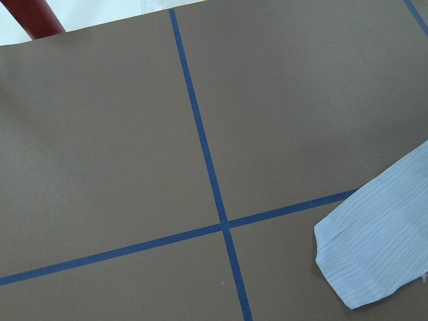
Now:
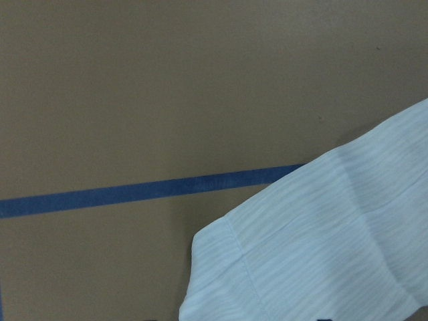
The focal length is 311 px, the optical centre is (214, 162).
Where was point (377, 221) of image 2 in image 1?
[408, 210]
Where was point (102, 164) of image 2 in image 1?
[267, 200]
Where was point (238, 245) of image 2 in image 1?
[336, 228]
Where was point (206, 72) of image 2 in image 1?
[303, 155]
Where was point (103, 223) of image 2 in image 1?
[273, 225]
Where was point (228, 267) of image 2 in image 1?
[334, 239]
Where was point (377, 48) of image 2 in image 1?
[383, 128]
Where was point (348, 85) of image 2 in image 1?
[373, 148]
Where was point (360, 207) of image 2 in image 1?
[396, 204]
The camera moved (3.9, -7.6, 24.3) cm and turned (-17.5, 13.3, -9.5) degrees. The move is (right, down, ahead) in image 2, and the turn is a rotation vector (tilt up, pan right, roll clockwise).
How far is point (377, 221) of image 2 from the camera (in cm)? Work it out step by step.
In image 1: (408, 210)
Lens distortion: small
With the camera's turn undone = (408, 210) rotated by (17.5, -13.3, 9.5) degrees = (316, 137)
Shift in y = 137 - 221 = -84 px
Pixels from centre = 137 - 162 = -25 px
Depth = (focal length * move down - pixels from centre * move ahead) / shift = (311 * (-7.6) - (-25) * 24.3) / (-84) = (-2363.6 - (-607.5)) / (-84) = -1756.1 / (-84) = 20.9 cm
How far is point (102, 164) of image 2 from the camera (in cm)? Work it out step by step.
In image 1: (267, 200)
Lens distortion: small
With the camera's turn undone = (267, 200) rotated by (17.5, -13.3, 9.5) degrees = (195, 107)
Shift in x = 195 - 102 = 93 px
Pixels from centre = 195 - 214 = -19 px
Depth = (focal length * move right - pixels from centre * move ahead) / shift = (311 * 3.9 - (-19) * 24.3) / 93 = (1212.9 - (-461.7)) / 93 = 1674.6 / 93 = 18.0 cm
